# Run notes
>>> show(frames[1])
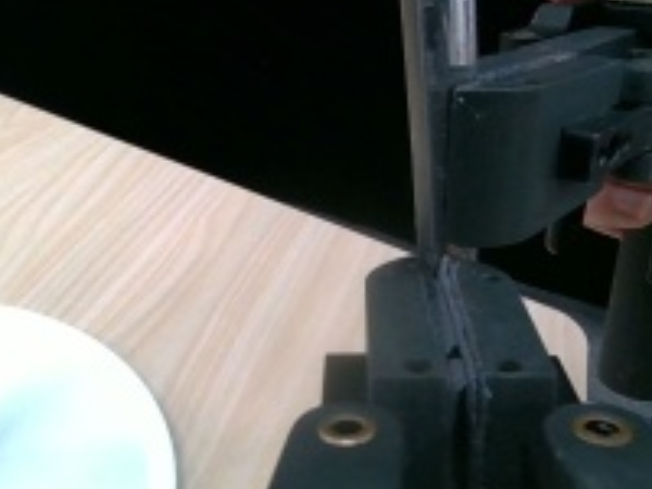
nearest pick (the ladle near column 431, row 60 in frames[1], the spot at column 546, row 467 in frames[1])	The spot at column 546, row 467 in frames[1]
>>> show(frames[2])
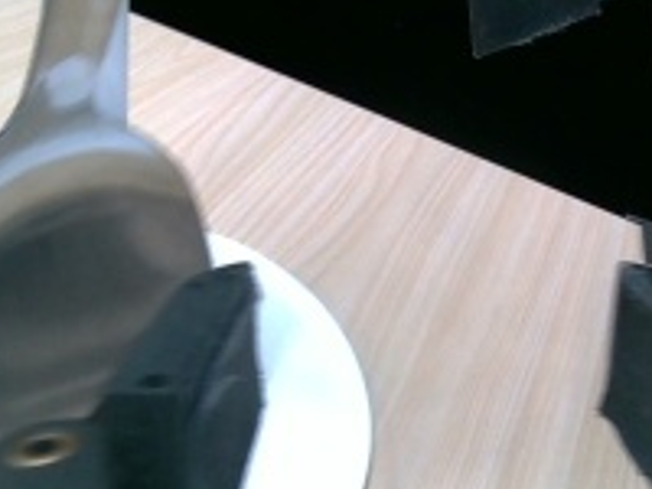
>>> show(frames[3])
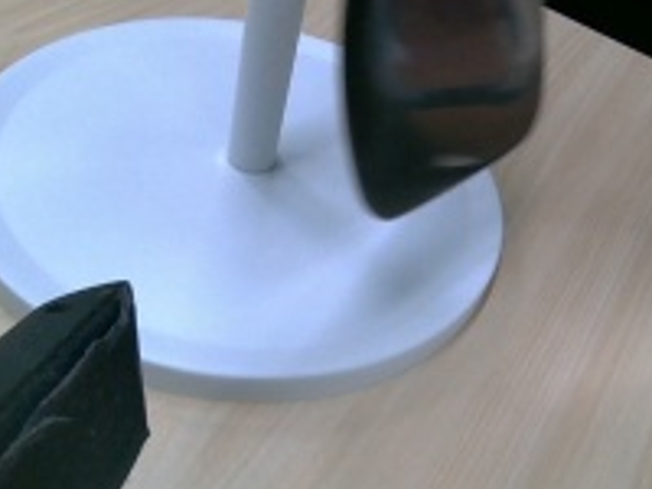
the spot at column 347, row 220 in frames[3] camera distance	267 mm
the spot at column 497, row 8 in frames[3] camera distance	183 mm
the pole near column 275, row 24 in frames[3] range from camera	232 mm
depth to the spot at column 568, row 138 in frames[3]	361 mm
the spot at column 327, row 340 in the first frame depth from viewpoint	411 mm
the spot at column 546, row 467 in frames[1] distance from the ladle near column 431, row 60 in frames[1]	55 mm
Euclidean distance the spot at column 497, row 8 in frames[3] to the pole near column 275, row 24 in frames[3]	78 mm
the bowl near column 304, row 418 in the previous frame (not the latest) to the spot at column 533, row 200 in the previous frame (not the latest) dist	240 mm
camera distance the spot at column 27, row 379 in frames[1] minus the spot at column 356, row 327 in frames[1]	-98 mm
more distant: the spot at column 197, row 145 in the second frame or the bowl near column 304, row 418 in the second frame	The spot at column 197, row 145 in the second frame
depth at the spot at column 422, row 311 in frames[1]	93 mm
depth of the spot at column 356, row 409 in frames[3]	219 mm
